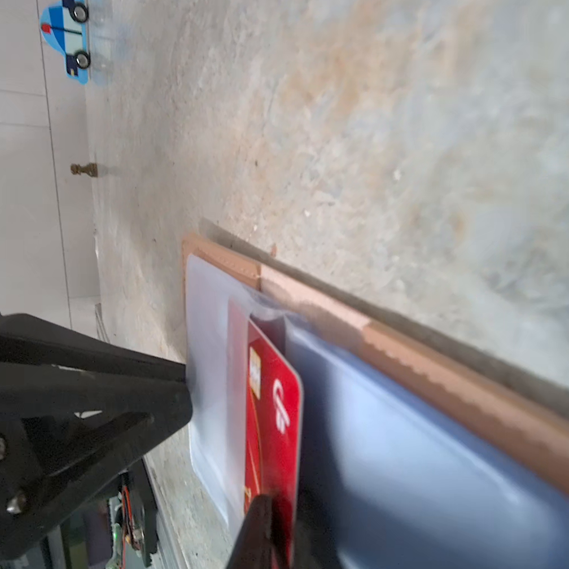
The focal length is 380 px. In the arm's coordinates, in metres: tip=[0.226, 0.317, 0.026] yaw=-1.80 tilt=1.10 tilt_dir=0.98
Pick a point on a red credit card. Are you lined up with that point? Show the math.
Red credit card: pixel (274, 386)
Going straight down, the gripper lands at: (316, 498)
Gap right in the image: about -0.005 m
Gap up in the image: about 0.029 m
Image right, in the arm's axes = (cos(yaw), sin(yaw)) = (cos(-1.80), sin(-1.80)) = (-0.227, -0.974)
Image up, in the arm's axes = (-sin(yaw), cos(yaw)) = (0.974, -0.227)
Move = gap right * image right + gap up * image up = -0.005 * (-0.227, -0.974) + 0.029 * (0.974, -0.227) = (0.029, -0.002) m
Target = tip + move = (0.226, 0.317) + (0.029, -0.002) = (0.255, 0.315) m
Length of the move = sqrt(0.029^2 + (-0.002)^2) = 0.029 m
Lined up (within 0.02 m)? 0.029 >= 0.02, so no
